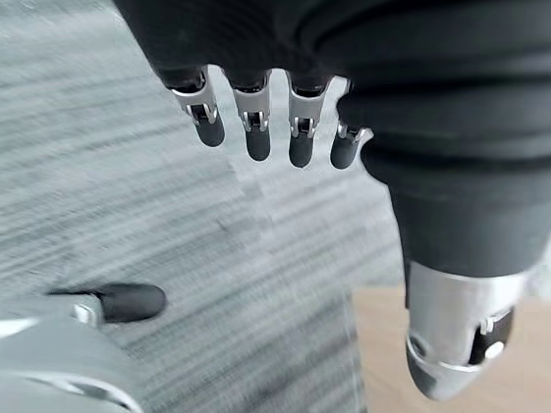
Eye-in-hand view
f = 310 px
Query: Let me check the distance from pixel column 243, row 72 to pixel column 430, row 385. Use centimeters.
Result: 9.9 cm
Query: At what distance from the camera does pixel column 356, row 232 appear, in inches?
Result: 28.3 in
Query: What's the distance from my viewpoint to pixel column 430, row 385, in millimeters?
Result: 81 mm
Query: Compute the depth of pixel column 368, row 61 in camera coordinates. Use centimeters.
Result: 5.4 cm
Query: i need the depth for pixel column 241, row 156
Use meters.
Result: 0.645 m
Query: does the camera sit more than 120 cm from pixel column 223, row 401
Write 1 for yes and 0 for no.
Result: 0
